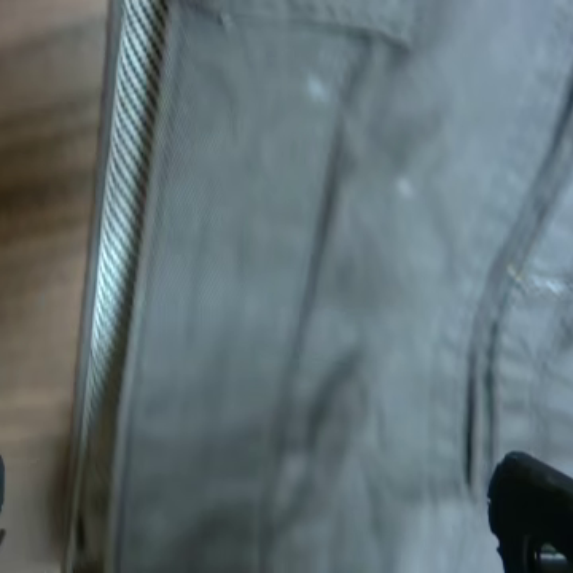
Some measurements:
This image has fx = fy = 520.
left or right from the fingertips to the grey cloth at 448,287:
Right.
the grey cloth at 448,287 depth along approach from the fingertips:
2.7 in.
